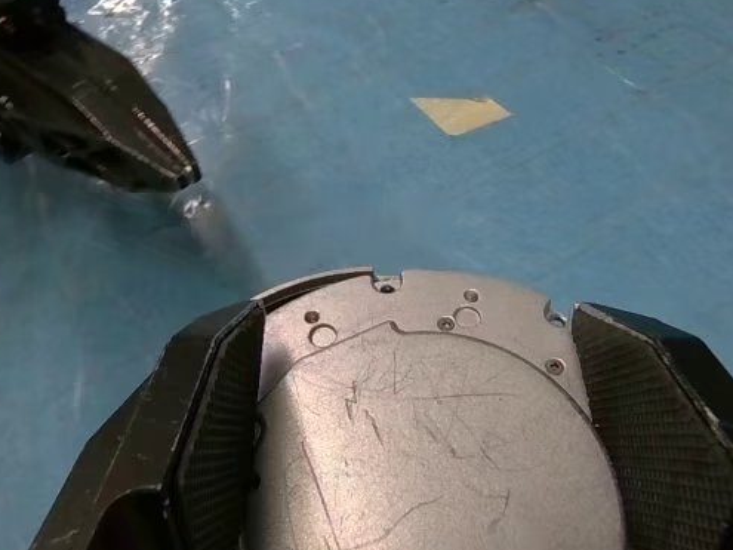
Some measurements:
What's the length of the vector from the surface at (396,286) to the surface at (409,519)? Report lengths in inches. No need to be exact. 2 inches.
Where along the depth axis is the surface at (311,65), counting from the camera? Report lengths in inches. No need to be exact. 9 inches.
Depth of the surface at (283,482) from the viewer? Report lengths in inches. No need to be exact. 3 inches.
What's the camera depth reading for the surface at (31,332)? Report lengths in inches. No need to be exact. 7 inches.
